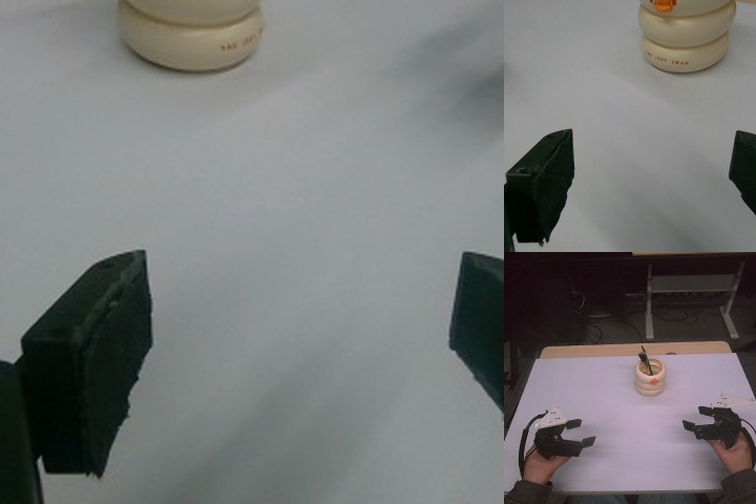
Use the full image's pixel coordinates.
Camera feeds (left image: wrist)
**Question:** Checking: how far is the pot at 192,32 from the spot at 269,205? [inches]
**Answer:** 5.1 inches

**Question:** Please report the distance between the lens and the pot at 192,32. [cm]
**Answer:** 29.0 centimeters

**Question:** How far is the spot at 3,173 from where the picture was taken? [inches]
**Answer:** 9.6 inches

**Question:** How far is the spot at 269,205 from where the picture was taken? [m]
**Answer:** 0.249 meters

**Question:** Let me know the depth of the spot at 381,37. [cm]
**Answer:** 37.5 centimeters

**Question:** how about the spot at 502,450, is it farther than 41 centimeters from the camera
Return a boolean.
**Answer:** false

